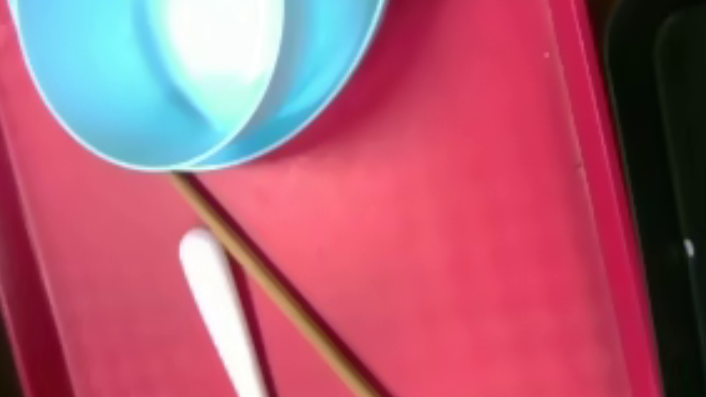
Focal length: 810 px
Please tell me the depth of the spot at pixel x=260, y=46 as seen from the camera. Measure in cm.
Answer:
About 33.9 cm.
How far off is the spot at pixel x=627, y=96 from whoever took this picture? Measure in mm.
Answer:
About 250 mm.
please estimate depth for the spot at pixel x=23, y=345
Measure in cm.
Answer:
About 41.2 cm.
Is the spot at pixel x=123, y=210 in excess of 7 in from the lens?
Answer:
Yes.
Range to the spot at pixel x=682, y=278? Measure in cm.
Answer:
About 26.9 cm.
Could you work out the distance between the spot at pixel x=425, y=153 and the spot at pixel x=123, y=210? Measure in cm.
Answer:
About 15.3 cm.
